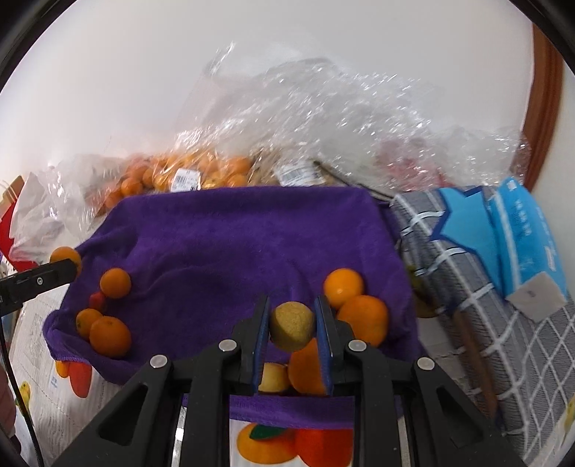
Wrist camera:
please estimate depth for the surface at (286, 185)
It's about 0.262 m away.
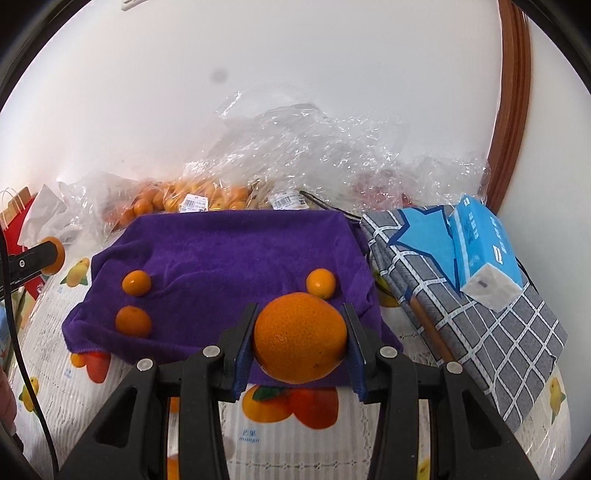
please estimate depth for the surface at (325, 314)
It's about 0.094 m away.
